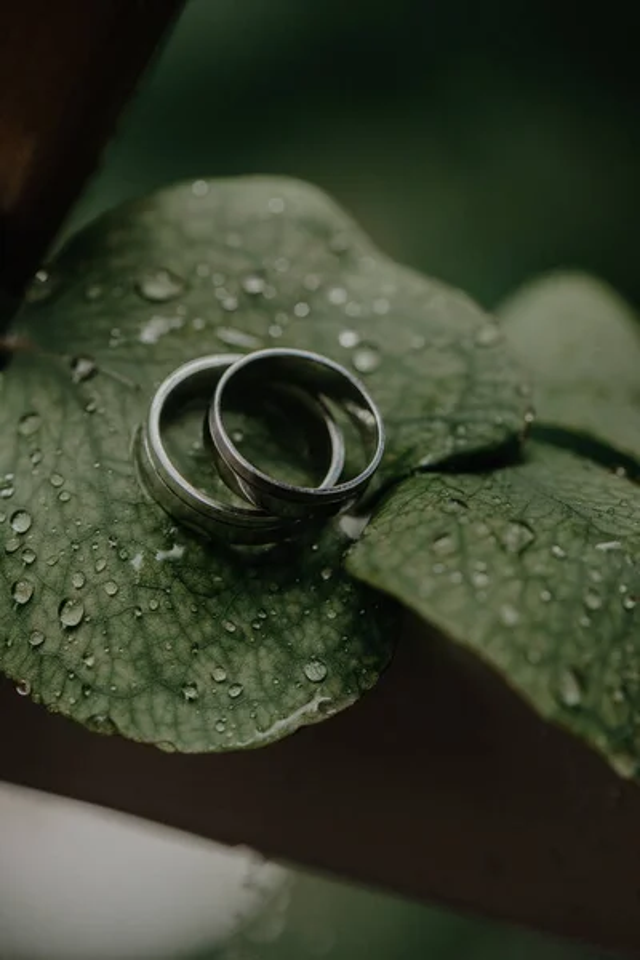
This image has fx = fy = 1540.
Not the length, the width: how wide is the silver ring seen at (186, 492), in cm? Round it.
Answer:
2
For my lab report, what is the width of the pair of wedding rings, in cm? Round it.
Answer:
3
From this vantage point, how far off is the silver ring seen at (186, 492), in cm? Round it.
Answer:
16
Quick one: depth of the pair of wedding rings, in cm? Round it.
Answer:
16
